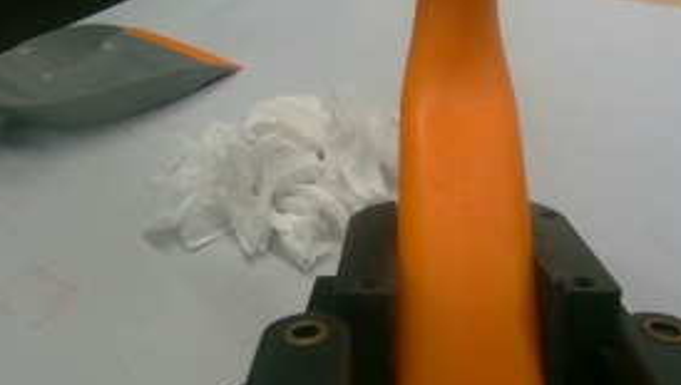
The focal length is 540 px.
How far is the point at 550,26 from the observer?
0.373m

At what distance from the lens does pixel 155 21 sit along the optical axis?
0.547 meters

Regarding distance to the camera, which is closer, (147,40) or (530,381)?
(530,381)

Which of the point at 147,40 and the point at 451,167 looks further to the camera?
the point at 147,40

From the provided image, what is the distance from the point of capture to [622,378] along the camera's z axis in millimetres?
65

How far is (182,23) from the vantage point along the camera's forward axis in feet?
1.718

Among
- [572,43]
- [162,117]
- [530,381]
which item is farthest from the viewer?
[162,117]

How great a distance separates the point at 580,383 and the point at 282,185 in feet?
0.659

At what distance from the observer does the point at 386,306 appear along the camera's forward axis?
7.5 cm

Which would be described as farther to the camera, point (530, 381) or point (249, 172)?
point (249, 172)

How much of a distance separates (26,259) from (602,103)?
322 mm

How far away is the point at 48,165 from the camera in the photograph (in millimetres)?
374

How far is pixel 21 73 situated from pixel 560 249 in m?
0.511

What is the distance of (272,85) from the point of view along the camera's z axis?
39.3 centimetres

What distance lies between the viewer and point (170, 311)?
0.811 ft

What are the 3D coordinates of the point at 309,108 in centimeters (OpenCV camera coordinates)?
(-1.5, -4.4, 29.0)

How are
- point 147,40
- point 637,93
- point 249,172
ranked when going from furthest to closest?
point 147,40 > point 637,93 > point 249,172

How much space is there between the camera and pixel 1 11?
112.0cm

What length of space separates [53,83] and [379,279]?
48.1 cm

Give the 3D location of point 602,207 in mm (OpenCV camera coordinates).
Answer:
(118, 7, 231)

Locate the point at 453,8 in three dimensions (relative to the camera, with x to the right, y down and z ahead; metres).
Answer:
(0.021, -0.034, 0.100)

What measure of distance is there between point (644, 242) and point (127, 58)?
0.436 metres
